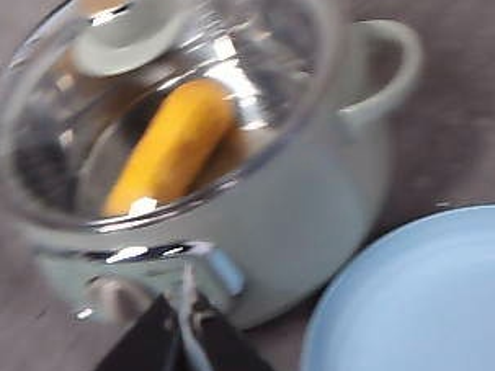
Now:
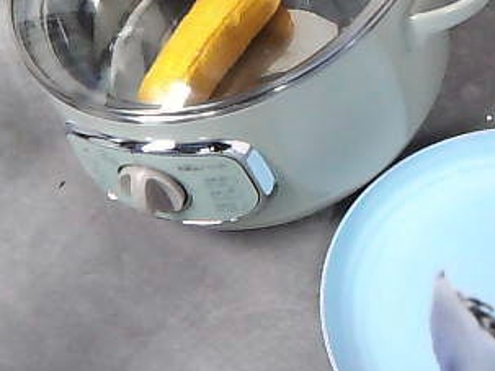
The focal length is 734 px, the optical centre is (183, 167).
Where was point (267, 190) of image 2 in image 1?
[235, 289]
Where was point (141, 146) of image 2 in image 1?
[108, 256]
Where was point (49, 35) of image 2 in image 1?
[19, 170]
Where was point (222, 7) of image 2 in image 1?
[176, 125]
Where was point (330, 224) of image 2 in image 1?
[305, 323]
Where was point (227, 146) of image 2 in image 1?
[191, 247]
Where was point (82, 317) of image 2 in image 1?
out of view
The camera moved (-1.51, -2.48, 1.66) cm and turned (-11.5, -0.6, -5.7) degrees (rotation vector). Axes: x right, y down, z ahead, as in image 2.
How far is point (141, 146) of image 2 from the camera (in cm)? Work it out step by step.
Same point in image 1: (108, 256)
Lens distortion: small
Corrected for the turn = (108, 256) rotated by (11.5, 0.6, 5.7) degrees = (115, 101)
Parallax in y = 101 - 146 = -45 px
Pixels from centre = 101 - 167 = -66 px
Depth = (focal length * move down - pixels from centre * move ahead) / parallax = (734 * (-2.48) - (-66) * 1.66) / (-45) = (-1820.32 - (-109.56)) / (-45) = -1710.76 / (-45) = 38.0 cm
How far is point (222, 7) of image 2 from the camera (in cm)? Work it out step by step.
Same point in image 1: (176, 125)
Lens distortion: small
Corrected for the turn = (176, 125) rotated by (11.5, 0.6, 5.7) degrees = (195, -26)
Parallax in y = -26 - 7 = -33 px
Pixels from centre = -26 - 167 = -193 px
Depth = (focal length * move down - pixels from centre * move ahead) / parallax = (734 * (-2.48) - (-193) * 1.66) / (-33) = (-1820.32 - (-320.38)) / (-33) = -1499.94 / (-33) = 45.5 cm
